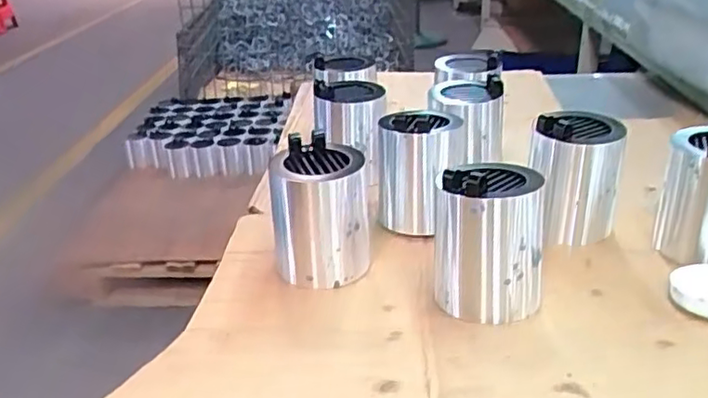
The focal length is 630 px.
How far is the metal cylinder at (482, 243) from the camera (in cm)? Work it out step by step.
Edges: (489, 163), (489, 324)
Actual size: about 13.3 cm
Apparent size = 324 - 163 = 161 px
Distance = focal length * actual size / apparent size = 630 * 13.3 / 161 = 52.0 cm
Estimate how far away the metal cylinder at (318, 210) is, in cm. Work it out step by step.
Edges: (313, 130), (324, 289)
Actual size: about 14.8 cm
Apparent size = sqrt((324 - 313)^2 + (289 - 130)^2) = 159 px
Distance = focal length * actual size / apparent size = 630 * 14.8 / 159 = 58.6 cm
